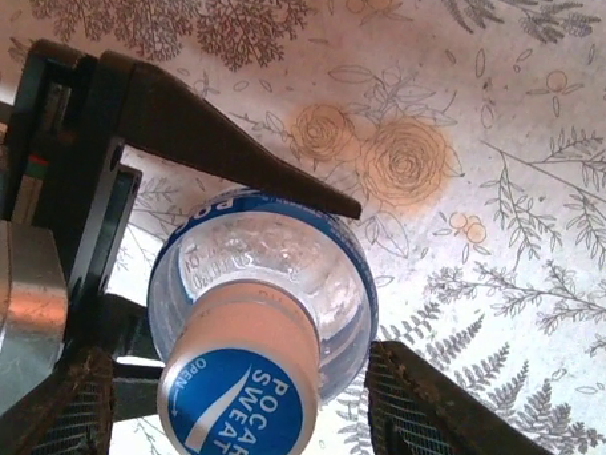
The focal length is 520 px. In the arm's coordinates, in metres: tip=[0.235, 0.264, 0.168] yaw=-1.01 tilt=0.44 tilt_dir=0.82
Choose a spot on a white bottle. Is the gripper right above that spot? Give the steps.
White bottle: pixel (262, 292)
Going straight down, the gripper lands at: (241, 371)
Gap right in the picture ≈ 0.002 m
Gap up in the picture ≈ 0.011 m
Picture right, in the arm's axes = (cos(yaw), sin(yaw)) = (cos(-1.01), sin(-1.01)) = (0.532, -0.847)
Picture up, in the arm's axes = (-sin(yaw), cos(yaw)) = (0.847, 0.532)
Move = gap right * picture right + gap up * picture up = 0.002 * (0.532, -0.847) + 0.011 * (0.847, 0.532) = (0.010, 0.004) m
New position = tip + move = (0.235, 0.264) + (0.010, 0.004) = (0.245, 0.268) m
Distance to move = sqrt(0.010^2 + 0.004^2) = 0.011 m
Lined up (within 0.02 m)? 0.011 < 0.02, so yes
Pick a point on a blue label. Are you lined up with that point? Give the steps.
Blue label: pixel (235, 406)
Going straight down, the gripper lands at: (241, 371)
Gap right in the picture ≈ -0.001 m
Gap up in the picture ≈ -0.005 m
Picture right, in the arm's axes = (cos(yaw), sin(yaw)) = (cos(-1.01), sin(-1.01)) = (0.532, -0.847)
Picture up, in the arm's axes = (-sin(yaw), cos(yaw)) = (0.847, 0.532)
Move = gap right * picture right + gap up * picture up = -0.001 * (0.532, -0.847) + (-0.005) * (0.847, 0.532) = (-0.005, -0.002) m
New position = tip + move = (0.235, 0.264) + (-0.005, -0.002) = (0.230, 0.262) m
Distance to move = sqrt((-0.005)^2 + (-0.002)^2) = 0.005 m
Lined up (within 0.02 m)? 0.005 < 0.02, so yes
